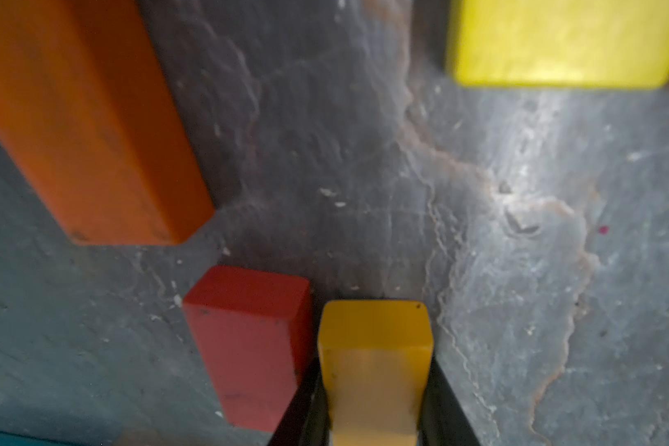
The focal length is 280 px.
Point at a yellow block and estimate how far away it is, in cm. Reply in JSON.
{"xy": [375, 335], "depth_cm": 7.0}
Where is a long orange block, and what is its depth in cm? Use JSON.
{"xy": [76, 103], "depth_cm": 4.5}
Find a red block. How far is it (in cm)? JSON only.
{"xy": [246, 308], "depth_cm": 6.8}
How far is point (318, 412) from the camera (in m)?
0.077
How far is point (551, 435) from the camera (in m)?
0.105
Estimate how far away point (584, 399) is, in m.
0.093
